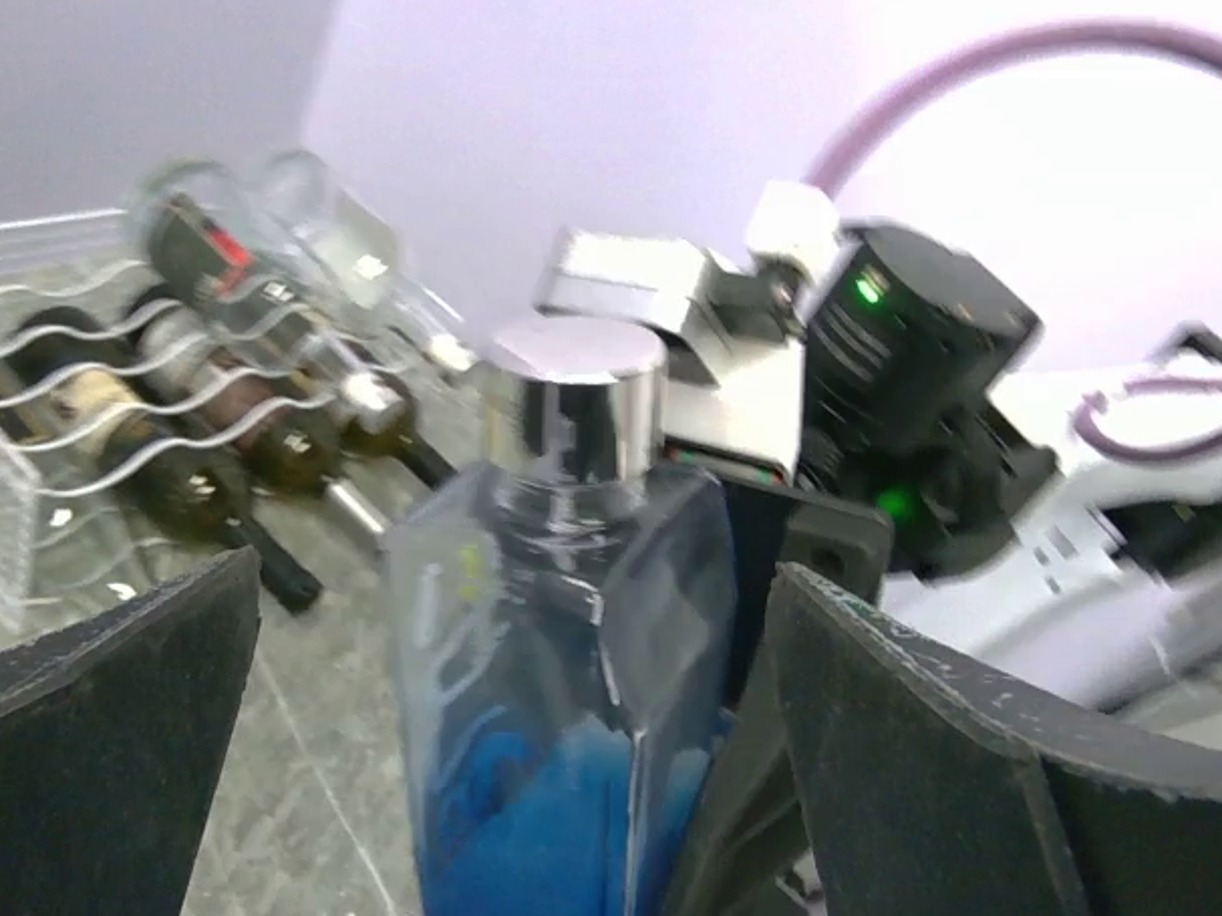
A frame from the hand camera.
<question>Suppose two copies of the wine rack near 25,524 slid sideways at the same speed in opposite directions. Which way, right or left, is the one that exits the photo last going?</question>
<answer>right</answer>
<question>In top-left-origin pixel coordinates, would checking whether the y of the blue bottle near 558,564 is below the y of the silver cap near 576,369 numerically return true?</question>
<answer>no</answer>
